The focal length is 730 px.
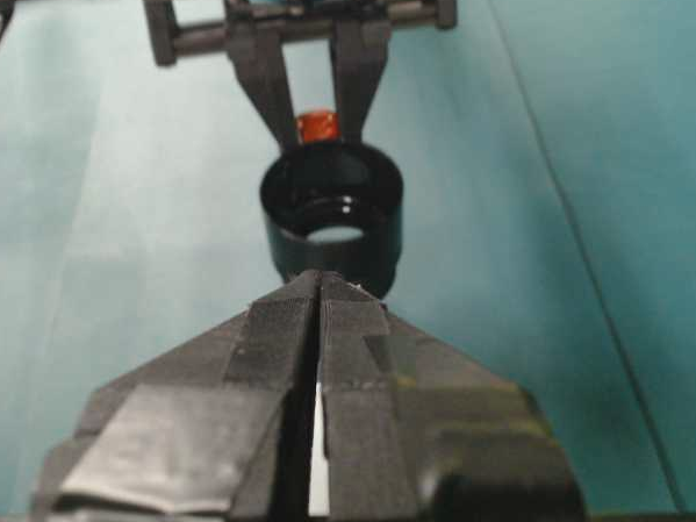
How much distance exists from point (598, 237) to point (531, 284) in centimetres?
6.0

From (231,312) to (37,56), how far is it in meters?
0.39

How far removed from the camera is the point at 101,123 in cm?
60.2

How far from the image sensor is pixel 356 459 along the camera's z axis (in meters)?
0.06

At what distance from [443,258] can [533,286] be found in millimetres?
60

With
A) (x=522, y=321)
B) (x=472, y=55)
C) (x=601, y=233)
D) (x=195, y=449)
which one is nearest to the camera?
(x=195, y=449)

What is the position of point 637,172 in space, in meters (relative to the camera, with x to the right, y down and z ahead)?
(0.201, -0.062, 0.503)

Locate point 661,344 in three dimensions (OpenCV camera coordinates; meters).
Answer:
(0.177, 0.047, 0.405)

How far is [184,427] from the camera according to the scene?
6.2 centimetres

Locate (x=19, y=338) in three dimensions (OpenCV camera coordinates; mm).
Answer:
(-206, 49, 452)

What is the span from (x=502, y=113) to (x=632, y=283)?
0.607 feet

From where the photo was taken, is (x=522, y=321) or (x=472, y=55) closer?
(x=522, y=321)

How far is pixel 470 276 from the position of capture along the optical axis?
17.85 inches

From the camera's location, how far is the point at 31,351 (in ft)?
1.46

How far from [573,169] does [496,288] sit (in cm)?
12.6

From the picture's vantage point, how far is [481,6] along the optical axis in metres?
0.67

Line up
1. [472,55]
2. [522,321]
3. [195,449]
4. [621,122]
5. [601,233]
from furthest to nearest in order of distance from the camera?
[472,55], [621,122], [601,233], [522,321], [195,449]

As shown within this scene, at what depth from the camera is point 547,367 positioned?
1.320 ft

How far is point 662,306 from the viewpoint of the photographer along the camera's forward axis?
0.42m

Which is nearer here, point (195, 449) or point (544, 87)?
point (195, 449)

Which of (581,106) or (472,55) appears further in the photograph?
(472,55)

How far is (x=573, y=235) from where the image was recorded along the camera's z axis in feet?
1.54

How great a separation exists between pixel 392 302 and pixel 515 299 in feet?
0.24
